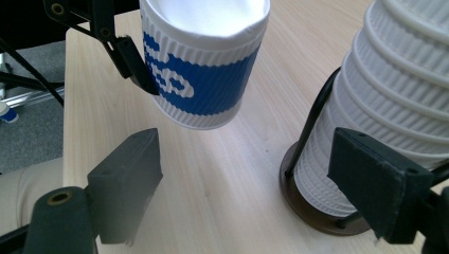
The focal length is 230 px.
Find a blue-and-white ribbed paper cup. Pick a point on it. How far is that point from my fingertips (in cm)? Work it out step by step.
Where the fingertips would meet: pixel (242, 139), depth ≈ 11.2 cm
Blue-and-white ribbed paper cup: pixel (203, 34), depth ≈ 9.3 cm
Ahead = object depth - fingertip depth = 9.3 - 11.2 = -1.9 cm
Right of the fingertips ≈ -1.7 cm
Down from the fingertips ≈ -4.4 cm
Total distance = √(ahead² + right² + down²) = √((-1.9)² + (-1.7)² + (-4.4)²) = 5.1 cm
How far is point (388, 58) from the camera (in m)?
0.099
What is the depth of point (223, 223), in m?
0.228
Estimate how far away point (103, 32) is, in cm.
12.5
